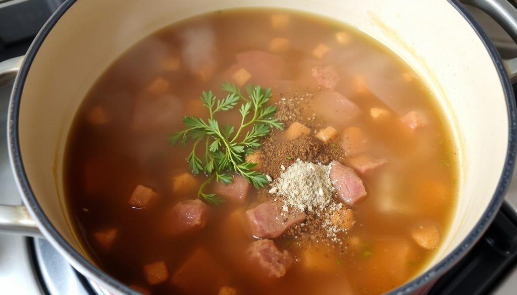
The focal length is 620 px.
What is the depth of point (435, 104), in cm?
41.2
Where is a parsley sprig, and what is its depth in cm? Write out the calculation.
Pixel: (227, 137)
Edges: (198, 196), (258, 86)
Size in pixels = √((258 − 198)² + (196 − 86)²) = 125 px
True size ≈ 7.8 cm
Depth = focal length × true size ÷ size in pixels = 620 × 7.8 ÷ 125 = 38.7 cm
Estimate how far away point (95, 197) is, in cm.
36.2
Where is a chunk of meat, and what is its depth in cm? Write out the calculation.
Pixel: (271, 220)
Edges: (248, 222), (305, 217)
Size in pixels = √((305 − 248)² + (222 − 217)²) = 57 px
True size ≈ 3.2 cm
Depth = focal length × true size ÷ size in pixels = 620 × 3.2 ÷ 57 = 34.8 cm
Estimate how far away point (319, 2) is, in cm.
44.2
